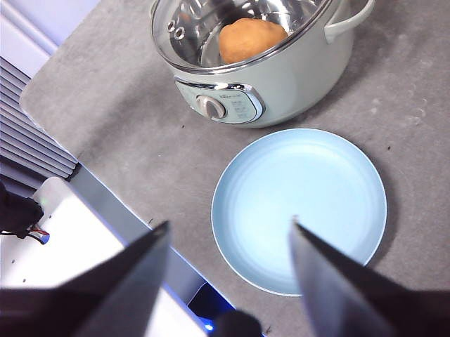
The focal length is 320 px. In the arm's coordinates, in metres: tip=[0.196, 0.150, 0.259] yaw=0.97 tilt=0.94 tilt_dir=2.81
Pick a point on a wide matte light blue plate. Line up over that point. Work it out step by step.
Wide matte light blue plate: at (308, 173)
Spot straight below the gripper: (306, 302)
Gap right in the image ≈ 0.021 m
Gap up in the image ≈ 0.145 m
Image right, in the arm's axes = (cos(yaw), sin(yaw)) = (cos(0.97), sin(0.97)) = (0.565, 0.825)
Image up, in the arm's axes = (-sin(yaw), cos(yaw)) = (-0.825, 0.565)
Move = gap right * image right + gap up * image up = 0.021 * (0.565, 0.825) + 0.145 * (-0.825, 0.565) = (-0.108, 0.099) m
New position = tip + move = (0.196, 0.150) + (-0.108, 0.099) = (0.088, 0.249) m
Distance to move = sqrt((-0.108)^2 + 0.099^2) = 0.147 m
Already lined up (within 0.02 m)? 0.147 >= 0.02, so no
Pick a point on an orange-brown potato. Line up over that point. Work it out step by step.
Orange-brown potato: at (246, 38)
Spot straight below the gripper: (306, 302)
Gap right in the image ≈ -0.026 m
Gap up in the image ≈ 0.288 m
Image right, in the arm's axes = (cos(yaw), sin(yaw)) = (cos(0.97), sin(0.97)) = (0.565, 0.825)
Image up, in the arm's axes = (-sin(yaw), cos(yaw)) = (-0.825, 0.565)
Move = gap right * image right + gap up * image up = -0.026 * (0.565, 0.825) + 0.288 * (-0.825, 0.565) = (-0.252, 0.141) m
New position = tip + move = (0.196, 0.150) + (-0.252, 0.141) = (-0.056, 0.291) m
Distance to move = sqrt((-0.252)^2 + 0.141^2) = 0.289 m
Already lined up (within 0.02 m)? 0.289 >= 0.02, so no
